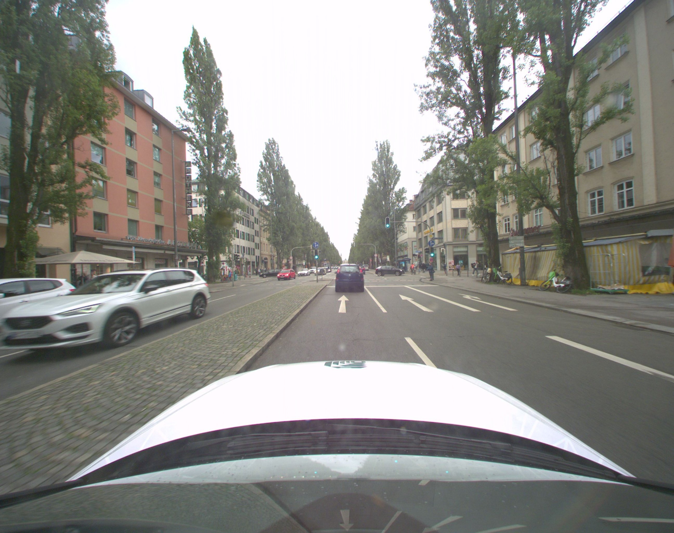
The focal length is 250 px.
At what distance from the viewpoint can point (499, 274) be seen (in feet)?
53.4

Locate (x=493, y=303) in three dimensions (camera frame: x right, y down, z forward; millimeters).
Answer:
(5841, 1446, 9676)

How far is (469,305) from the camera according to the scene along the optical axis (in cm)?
940

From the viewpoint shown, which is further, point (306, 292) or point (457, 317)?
point (306, 292)

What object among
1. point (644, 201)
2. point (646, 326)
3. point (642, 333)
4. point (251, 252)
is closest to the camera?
point (642, 333)

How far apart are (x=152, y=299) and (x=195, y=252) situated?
29793mm

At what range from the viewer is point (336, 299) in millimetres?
11358

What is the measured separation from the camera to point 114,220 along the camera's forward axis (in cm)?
2273

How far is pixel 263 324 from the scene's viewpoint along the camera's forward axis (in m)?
6.07

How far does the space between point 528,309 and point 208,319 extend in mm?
9877

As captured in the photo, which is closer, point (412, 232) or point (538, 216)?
point (538, 216)

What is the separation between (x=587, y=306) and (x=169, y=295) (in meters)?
12.6

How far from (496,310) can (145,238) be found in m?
31.2

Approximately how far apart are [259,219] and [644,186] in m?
68.9

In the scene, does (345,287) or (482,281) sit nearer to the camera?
(345,287)

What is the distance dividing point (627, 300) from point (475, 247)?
37386 millimetres

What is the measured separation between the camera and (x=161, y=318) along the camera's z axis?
6357 mm

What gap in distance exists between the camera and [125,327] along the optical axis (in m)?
5.49

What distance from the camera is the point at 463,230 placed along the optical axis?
157ft

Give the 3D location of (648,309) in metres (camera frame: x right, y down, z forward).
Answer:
(8.74, 1.26, 7.19)

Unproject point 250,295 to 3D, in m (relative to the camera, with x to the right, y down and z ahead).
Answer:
(-5.21, 1.73, 14.31)

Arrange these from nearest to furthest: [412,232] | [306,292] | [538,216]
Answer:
[306,292] → [538,216] → [412,232]

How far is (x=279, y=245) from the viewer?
5994cm
